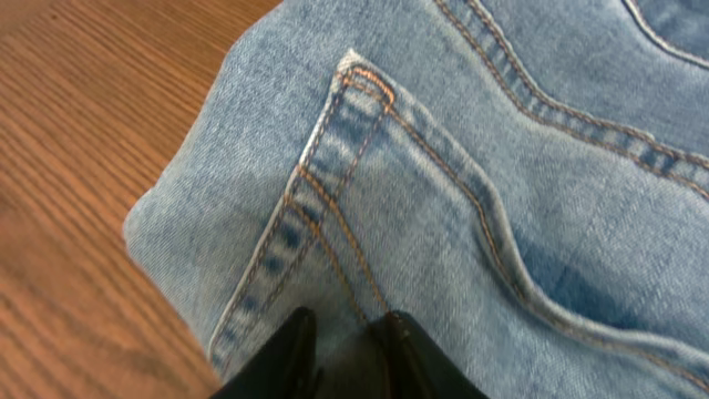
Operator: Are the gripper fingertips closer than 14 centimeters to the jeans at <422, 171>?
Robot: yes
